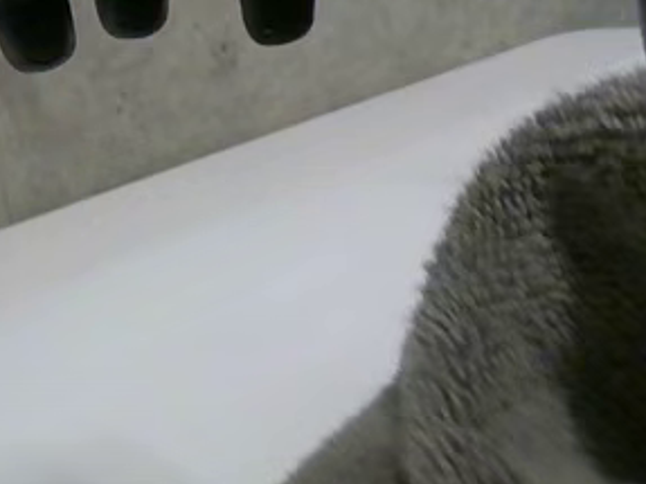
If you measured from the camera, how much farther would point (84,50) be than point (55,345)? 21.5 cm
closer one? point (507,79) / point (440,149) Point (440,149)
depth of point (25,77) 62.4 cm
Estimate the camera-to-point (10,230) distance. 61.6 cm
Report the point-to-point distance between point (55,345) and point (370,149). 31.4 cm
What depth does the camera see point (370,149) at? 67.0 cm
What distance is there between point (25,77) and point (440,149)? 29.7 cm
